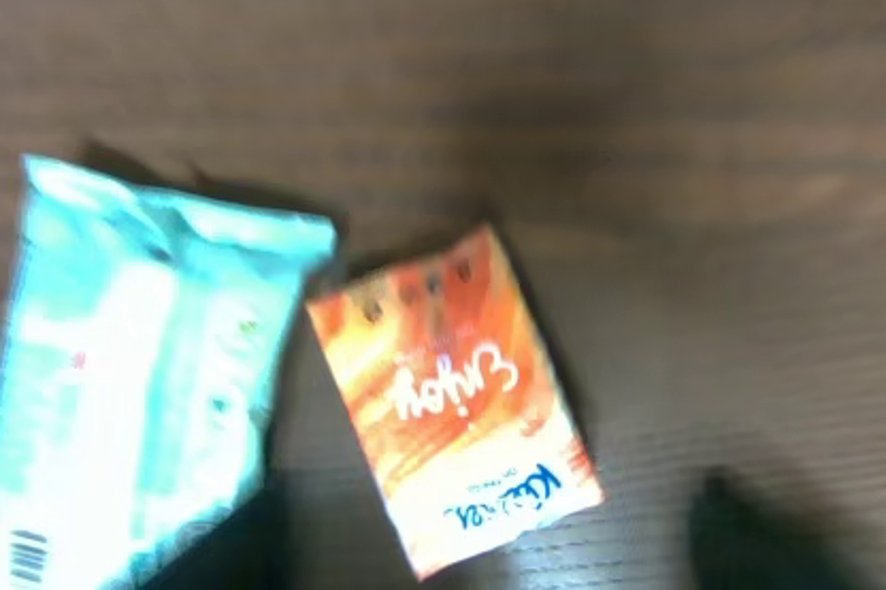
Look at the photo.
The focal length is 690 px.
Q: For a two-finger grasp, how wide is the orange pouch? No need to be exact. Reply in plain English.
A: The orange pouch is approximately 5 centimetres in width.
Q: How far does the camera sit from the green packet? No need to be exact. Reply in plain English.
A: Looking through the camera, the green packet is about 18 centimetres away.
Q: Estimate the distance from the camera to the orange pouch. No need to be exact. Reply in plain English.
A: Along the camera's viewing axis, the orange pouch is 17 centimetres out.
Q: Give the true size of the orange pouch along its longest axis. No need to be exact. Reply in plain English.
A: The real-world length of the orange pouch comes to approximately 7 centimetres.
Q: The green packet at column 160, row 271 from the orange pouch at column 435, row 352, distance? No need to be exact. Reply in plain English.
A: The distance separating the green packet at column 160, row 271 and the orange pouch at column 435, row 352 is roughly 8 centimetres.
